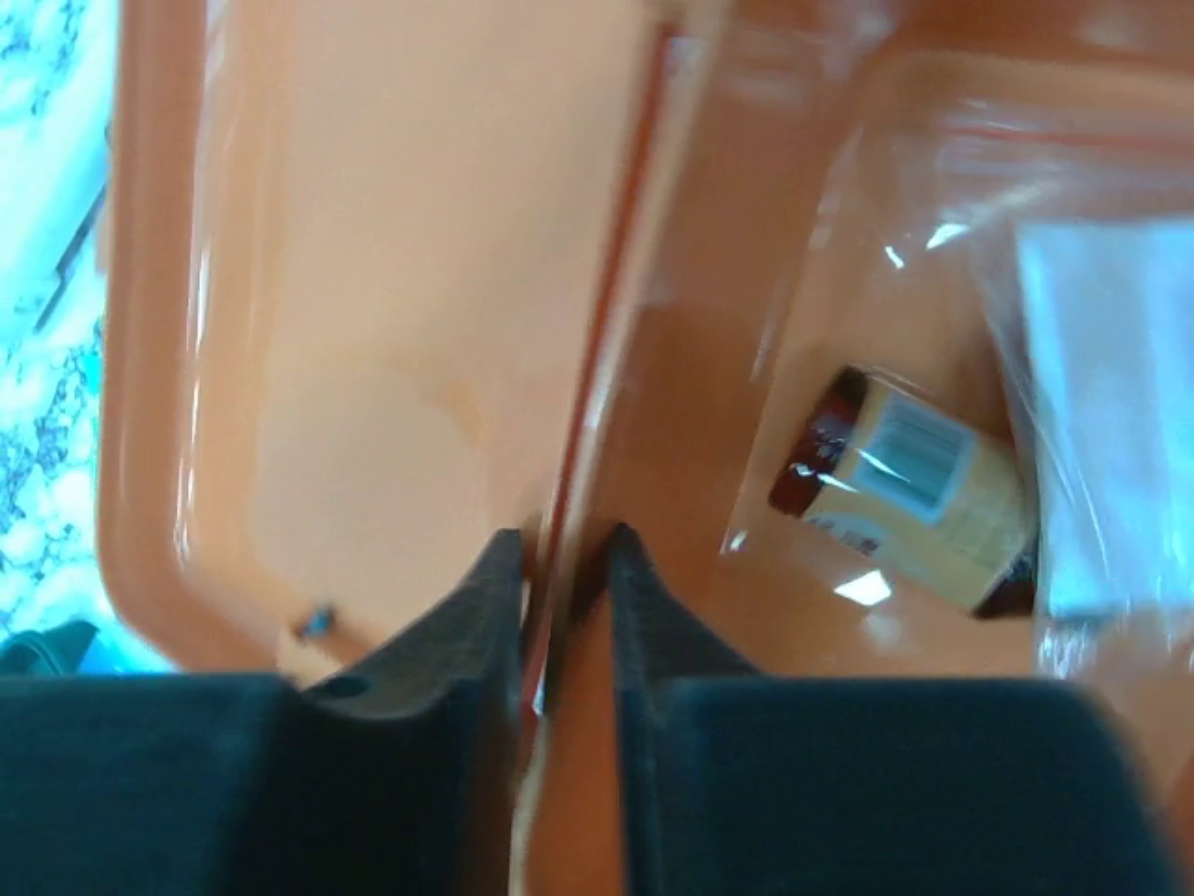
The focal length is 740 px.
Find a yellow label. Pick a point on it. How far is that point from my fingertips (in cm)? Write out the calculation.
Where the fingertips would meet: at (572, 549), depth ~ 14.9 cm
Yellow label: at (922, 495), depth ~ 16.2 cm
Forward = object depth - fingertip depth = 16.2 - 14.9 = 1.3 cm
Right of the fingertips ~ 7.7 cm
Down from the fingertips ~ -1.0 cm
Straight-line distance = sqrt(forward**2 + right**2 + down**2) = sqrt(1.3**2 + 7.7**2 + (-1.0)**2) = 7.9 cm
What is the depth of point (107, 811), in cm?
3.0
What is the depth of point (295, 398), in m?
0.204
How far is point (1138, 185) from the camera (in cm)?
15.4
